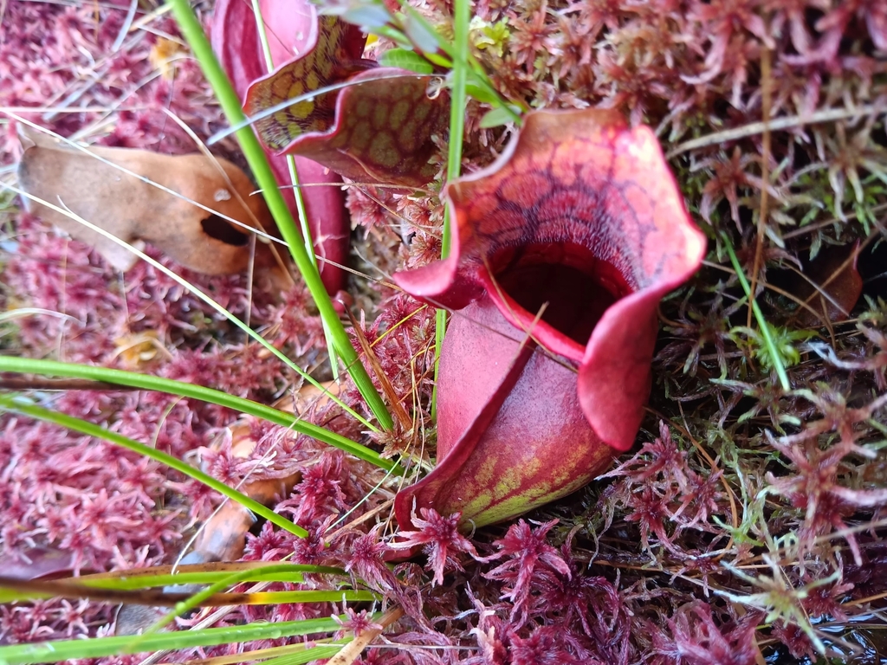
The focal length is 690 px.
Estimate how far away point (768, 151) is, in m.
0.166
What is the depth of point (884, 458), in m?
0.191
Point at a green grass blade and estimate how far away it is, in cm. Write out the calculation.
Location: (760, 319)
Opposite edges: (724, 235), (789, 390)
Size in pixels = sqrt((789 - 724)^2 + (390 - 235)^2) = 168 px
Physical size ≈ 4.3 cm
Distance = focal length * physical size / size in pixels = 690 * 4.3 / 168 = 17.7 cm
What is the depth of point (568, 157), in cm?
16.1
